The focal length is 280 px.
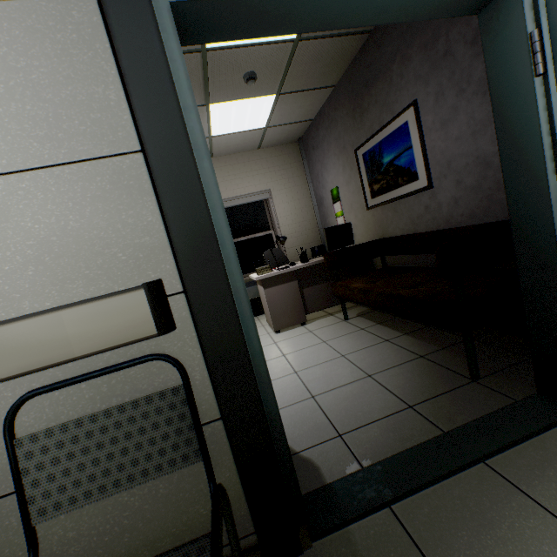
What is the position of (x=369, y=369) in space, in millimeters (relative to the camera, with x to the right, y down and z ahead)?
(777, 777, 2379)

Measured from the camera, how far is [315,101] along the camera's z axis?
4.45 m

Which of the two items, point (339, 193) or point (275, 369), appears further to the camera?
point (339, 193)

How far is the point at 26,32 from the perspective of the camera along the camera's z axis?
33.2 inches

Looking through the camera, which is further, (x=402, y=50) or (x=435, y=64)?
(x=402, y=50)

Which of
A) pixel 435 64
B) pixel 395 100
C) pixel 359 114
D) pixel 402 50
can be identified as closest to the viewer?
pixel 435 64

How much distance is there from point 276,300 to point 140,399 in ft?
10.1

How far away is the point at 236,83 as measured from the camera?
348cm

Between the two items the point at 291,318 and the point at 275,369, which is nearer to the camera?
the point at 275,369

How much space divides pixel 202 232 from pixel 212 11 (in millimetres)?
795

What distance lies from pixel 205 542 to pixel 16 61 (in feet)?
4.94

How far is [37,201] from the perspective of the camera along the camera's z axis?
2.87 feet

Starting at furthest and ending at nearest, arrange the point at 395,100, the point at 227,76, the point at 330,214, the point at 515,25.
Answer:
the point at 330,214
the point at 227,76
the point at 395,100
the point at 515,25

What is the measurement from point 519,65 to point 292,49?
2635 mm

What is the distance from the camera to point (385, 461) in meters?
1.40

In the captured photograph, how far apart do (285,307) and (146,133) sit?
3.25 meters

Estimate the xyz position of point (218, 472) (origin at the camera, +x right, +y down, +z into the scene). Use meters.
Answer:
(-0.23, 0.73, 1.04)

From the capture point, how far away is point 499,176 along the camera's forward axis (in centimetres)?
225

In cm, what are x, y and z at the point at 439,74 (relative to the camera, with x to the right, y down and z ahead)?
(145, -184, 251)

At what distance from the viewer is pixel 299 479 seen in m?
1.46

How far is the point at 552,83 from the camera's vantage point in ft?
3.98

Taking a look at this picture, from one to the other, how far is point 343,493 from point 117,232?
4.79ft

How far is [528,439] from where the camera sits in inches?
53.1
